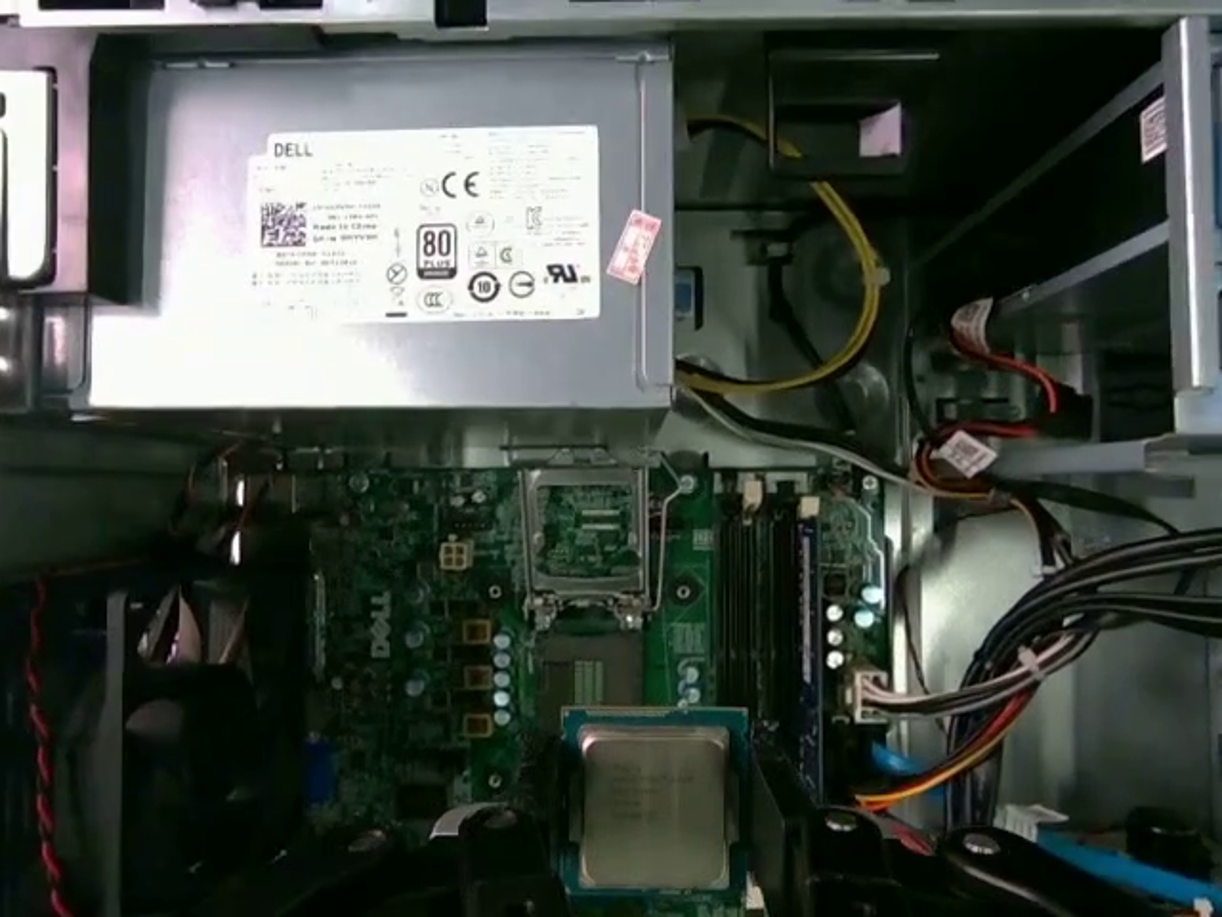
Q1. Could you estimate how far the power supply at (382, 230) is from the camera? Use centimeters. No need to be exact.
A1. Estimated at 16 centimeters.

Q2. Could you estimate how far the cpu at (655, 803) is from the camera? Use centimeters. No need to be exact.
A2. Estimated at 15 centimeters.

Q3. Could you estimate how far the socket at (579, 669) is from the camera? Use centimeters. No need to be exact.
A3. Estimated at 30 centimeters.

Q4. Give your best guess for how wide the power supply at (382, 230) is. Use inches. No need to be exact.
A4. About 3 inches across.

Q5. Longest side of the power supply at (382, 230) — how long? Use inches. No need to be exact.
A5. My estimate is 5 inches.

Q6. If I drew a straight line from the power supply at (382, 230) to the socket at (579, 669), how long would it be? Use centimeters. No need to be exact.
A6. roughly 19 centimeters

